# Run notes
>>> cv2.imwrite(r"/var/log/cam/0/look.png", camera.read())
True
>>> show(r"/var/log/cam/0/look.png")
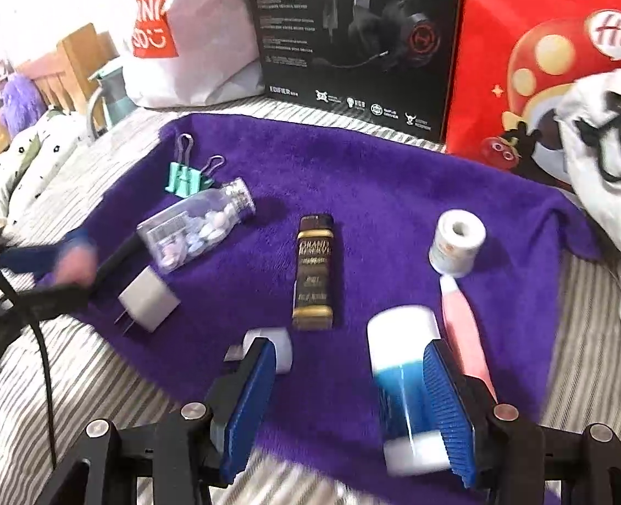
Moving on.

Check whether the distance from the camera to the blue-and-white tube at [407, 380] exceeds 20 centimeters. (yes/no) no
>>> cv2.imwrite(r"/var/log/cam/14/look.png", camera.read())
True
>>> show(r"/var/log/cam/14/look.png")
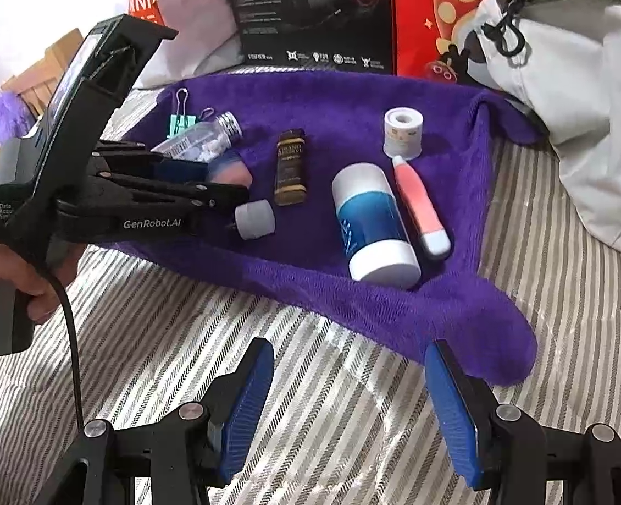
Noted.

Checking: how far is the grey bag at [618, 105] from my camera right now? 11.4 centimeters
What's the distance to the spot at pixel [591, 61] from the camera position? 12.5 centimeters
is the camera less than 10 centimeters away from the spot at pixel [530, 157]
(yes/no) no
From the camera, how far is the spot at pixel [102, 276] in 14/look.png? 24.6 centimeters
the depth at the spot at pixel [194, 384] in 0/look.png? 17.8 centimeters
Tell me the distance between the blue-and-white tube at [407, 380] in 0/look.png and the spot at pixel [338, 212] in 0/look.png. 13.9 centimeters
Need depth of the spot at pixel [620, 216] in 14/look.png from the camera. 14.5 centimeters
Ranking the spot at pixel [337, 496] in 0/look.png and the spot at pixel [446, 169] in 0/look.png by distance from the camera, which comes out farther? the spot at pixel [446, 169] in 0/look.png
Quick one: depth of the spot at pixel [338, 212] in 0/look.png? 24.1 centimeters
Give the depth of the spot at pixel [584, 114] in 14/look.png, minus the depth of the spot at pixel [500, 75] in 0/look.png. -4.4 centimeters
